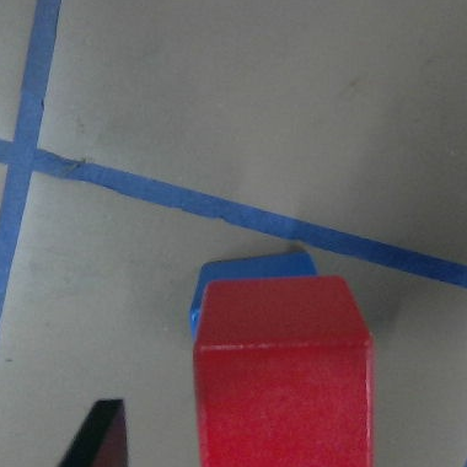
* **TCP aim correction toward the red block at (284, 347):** Left 0.3 centimeters and up 1.8 centimeters.
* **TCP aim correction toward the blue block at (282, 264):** Left 0.0 centimeters and up 2.3 centimeters.
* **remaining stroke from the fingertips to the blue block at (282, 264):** 8.0 centimeters.
